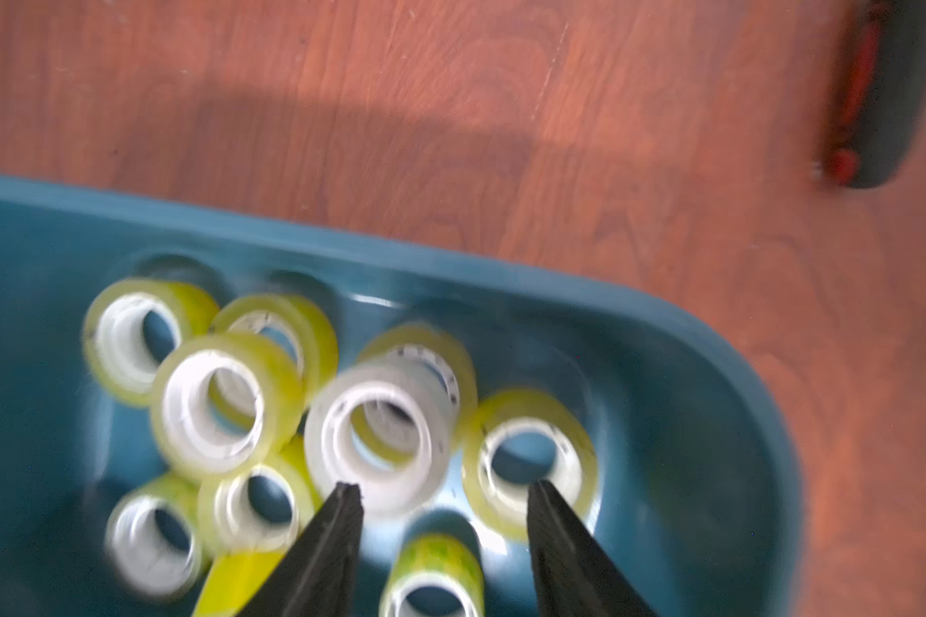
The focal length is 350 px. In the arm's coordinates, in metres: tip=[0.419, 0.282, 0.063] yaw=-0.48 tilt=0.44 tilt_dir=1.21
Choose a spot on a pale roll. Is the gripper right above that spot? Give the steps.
Pale roll: at (380, 437)
Where the gripper would land: (457, 458)
Error right in the image ≈ -0.028 m
Error up in the image ≈ 0.006 m
Image right, in the arm's axes = (cos(yaw), sin(yaw)) = (cos(-0.48), sin(-0.48)) = (0.887, -0.462)
Image up, in the arm's axes = (-sin(yaw), cos(yaw)) = (0.462, 0.887)
Move = error right × image right + error up × image up = -0.028 × (0.887, -0.462) + 0.006 × (0.462, 0.887) = (-0.022, 0.018) m
Target = tip + move = (0.419, 0.282) + (-0.022, 0.018) = (0.397, 0.300) m
Length of the move = √((-0.022)² + 0.018²) = 0.028 m
Lined up (within 0.02 m)? 0.028 ≥ 0.02, so no
